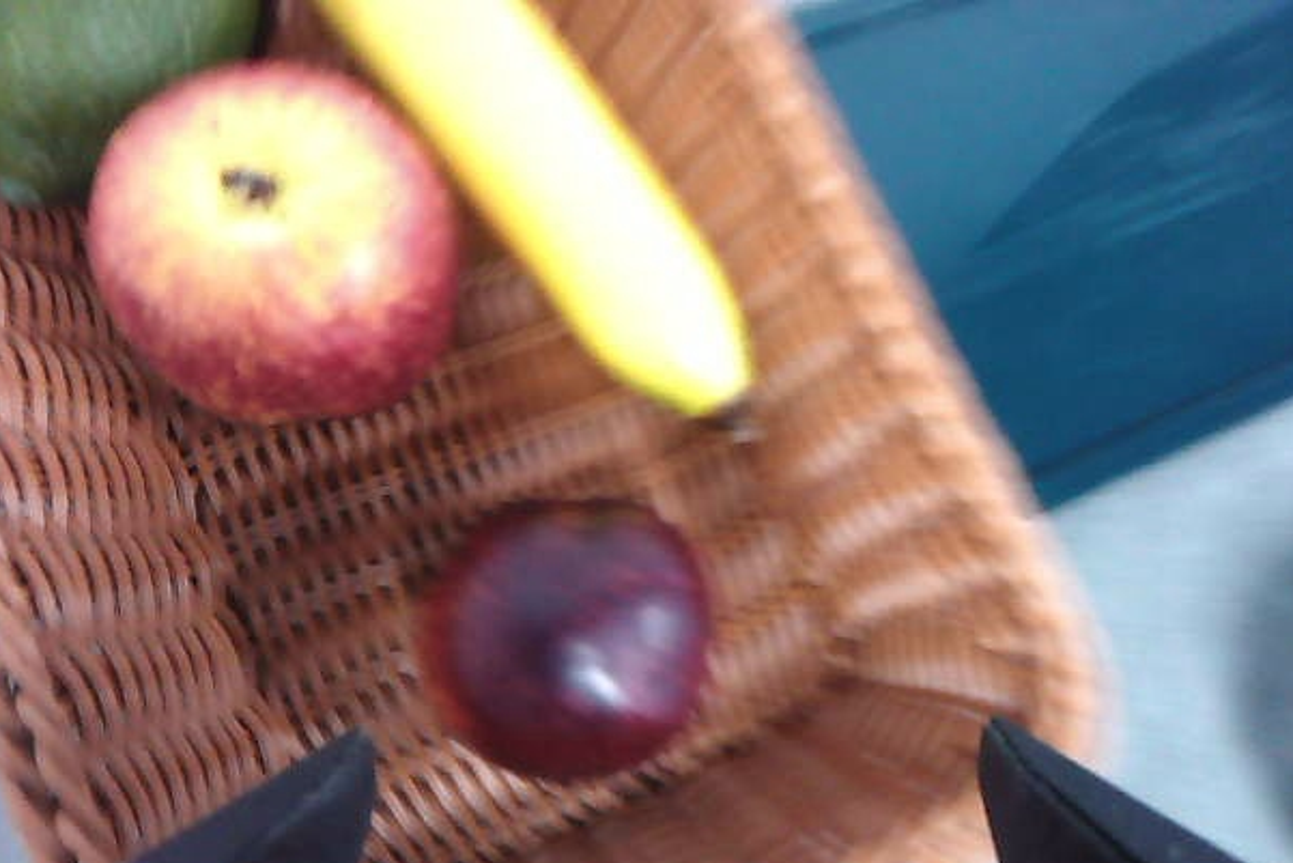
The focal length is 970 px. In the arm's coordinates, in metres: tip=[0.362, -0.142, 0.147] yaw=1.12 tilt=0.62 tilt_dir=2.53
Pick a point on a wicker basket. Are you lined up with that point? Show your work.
Wicker basket: at (881, 541)
Going straight down, the gripper lands at: (651, 759)
Offset right in the image ≈ 0.057 m
Offset up in the image ≈ 0.050 m
Image right, in the arm's axes = (cos(yaw), sin(yaw)) = (cos(1.12), sin(1.12)) = (0.436, 0.900)
Image up, in the arm's axes = (-sin(yaw), cos(yaw)) = (-0.900, 0.436)
Move = offset right * image right + offset up * image up = 0.057 * (0.436, 0.900) + 0.050 * (-0.900, 0.436) = (-0.020, 0.073) m
Target = tip + move = (0.362, -0.142) + (-0.020, 0.073) = (0.342, -0.069) m
Length of the move = sqrt((-0.020)^2 + 0.073^2) = 0.076 m
Lined up (within 0.02 m)? 0.076 >= 0.02, so no
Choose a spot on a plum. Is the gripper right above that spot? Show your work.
Plum: at (569, 633)
Going straight down, the gripper lands at: (651, 759)
Offset right in the image ≈ -0.015 m
Offset up in the image ≈ 0.022 m
Image right, in the arm's axes = (cos(yaw), sin(yaw)) = (cos(1.12), sin(1.12)) = (0.436, 0.900)
Image up, in the arm's axes = (-sin(yaw), cos(yaw)) = (-0.900, 0.436)
Move = offset right * image right + offset up * image up = -0.015 * (0.436, 0.900) + 0.022 * (-0.900, 0.436) = (-0.026, -0.004) m
Target = tip + move = (0.362, -0.142) + (-0.026, -0.004) = (0.336, -0.146) m
Length of the move = sqrt((-0.026)^2 + (-0.004)^2) = 0.026 m
Lined up (within 0.02 m)? 0.026 >= 0.02, so no
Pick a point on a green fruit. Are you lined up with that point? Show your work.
Green fruit: at (95, 74)
Going straight down, the gripper lands at: (651, 759)
Offset right in the image ≈ -0.113 m
Offset up in the image ≈ 0.134 m
Image right, in the arm's axes = (cos(yaw), sin(yaw)) = (cos(1.12), sin(1.12)) = (0.436, 0.900)
Image up, in the arm's axes = (-sin(yaw), cos(yaw)) = (-0.900, 0.436)
Move = offset right * image right + offset up * image up = -0.113 * (0.436, 0.900) + 0.134 * (-0.900, 0.436) = (-0.170, -0.043) m
Target = tip + move = (0.362, -0.142) + (-0.170, -0.043) = (0.192, -0.185) m
Length of the move = sqrt((-0.170)^2 + (-0.043)^2) = 0.175 m
Lined up (within 0.02 m)? 0.175 >= 0.02, so no
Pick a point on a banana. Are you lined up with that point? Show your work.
Banana: at (547, 194)
Going straight down, the gripper lands at: (651, 759)
Offset right in the image ≈ -0.022 m
Offset up in the image ≈ 0.121 m
Image right, in the arm's axes = (cos(yaw), sin(yaw)) = (cos(1.12), sin(1.12)) = (0.436, 0.900)
Image up, in the arm's axes = (-sin(yaw), cos(yaw)) = (-0.900, 0.436)
Move = offset right * image right + offset up * image up = -0.022 * (0.436, 0.900) + 0.121 * (-0.900, 0.436) = (-0.118, 0.033) m
Target = tip + move = (0.362, -0.142) + (-0.118, 0.033) = (0.244, -0.109) m
Length of the move = sqrt((-0.118)^2 + 0.033^2) = 0.123 m
Lined up (within 0.02 m)? 0.123 >= 0.02, so no
